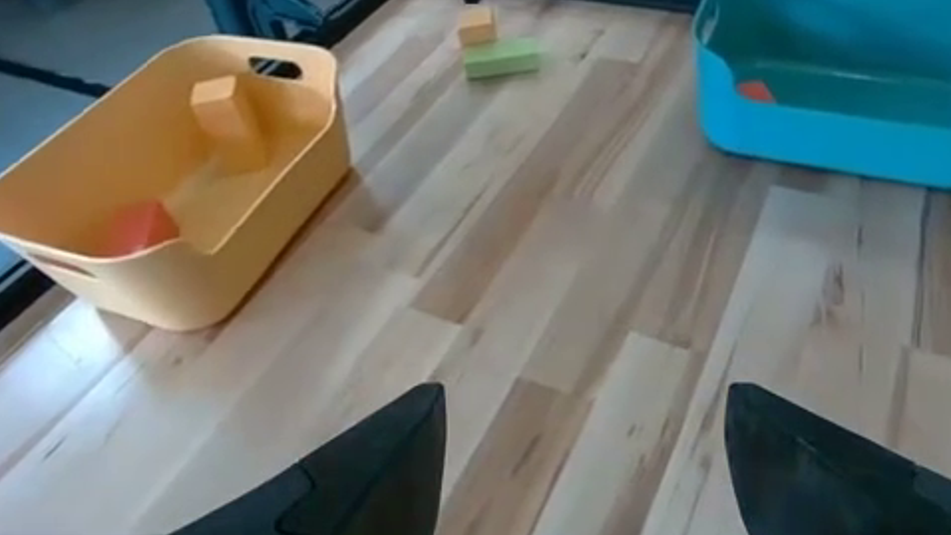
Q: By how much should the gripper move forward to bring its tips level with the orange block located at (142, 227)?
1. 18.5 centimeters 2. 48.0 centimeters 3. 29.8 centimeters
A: 3
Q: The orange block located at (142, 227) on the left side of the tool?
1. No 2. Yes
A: 2
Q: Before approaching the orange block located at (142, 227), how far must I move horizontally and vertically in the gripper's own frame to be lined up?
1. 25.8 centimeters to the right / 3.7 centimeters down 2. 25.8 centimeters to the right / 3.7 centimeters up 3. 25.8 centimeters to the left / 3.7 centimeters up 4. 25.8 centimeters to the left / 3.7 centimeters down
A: 4
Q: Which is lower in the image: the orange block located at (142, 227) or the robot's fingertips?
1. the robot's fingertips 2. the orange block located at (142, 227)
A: 1
